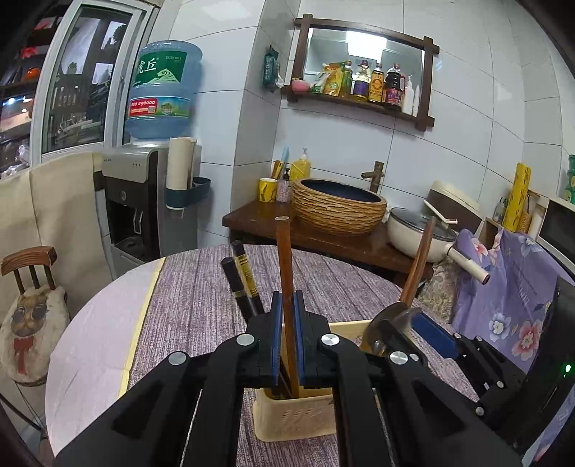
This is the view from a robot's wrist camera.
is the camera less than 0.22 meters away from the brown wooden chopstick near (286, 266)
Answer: yes
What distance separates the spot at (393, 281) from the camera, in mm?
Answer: 727 millimeters
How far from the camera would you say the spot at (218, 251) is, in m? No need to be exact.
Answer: 0.55 meters
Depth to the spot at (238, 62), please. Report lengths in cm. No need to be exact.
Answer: 61 centimeters
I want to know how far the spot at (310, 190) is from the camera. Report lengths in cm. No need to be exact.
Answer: 73 centimeters
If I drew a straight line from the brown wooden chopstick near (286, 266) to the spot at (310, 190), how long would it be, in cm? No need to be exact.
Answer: 65 centimeters
